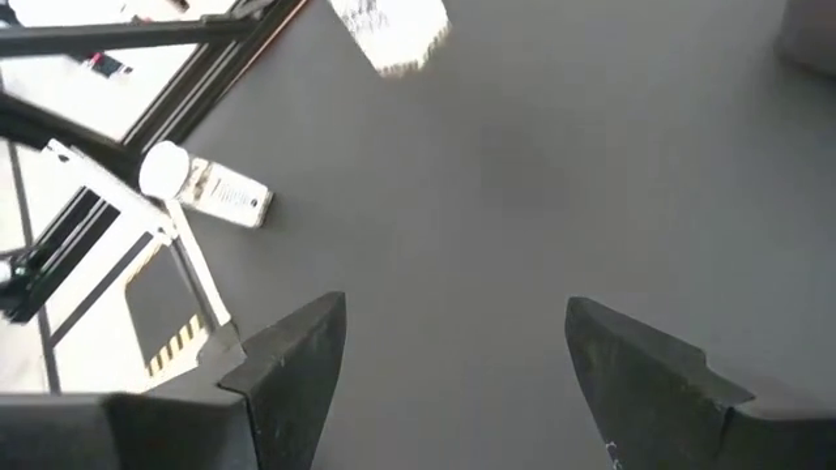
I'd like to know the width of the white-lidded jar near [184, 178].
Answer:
About 4.3 centimetres.
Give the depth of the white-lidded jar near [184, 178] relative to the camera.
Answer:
It's roughly 34.4 centimetres from the lens.
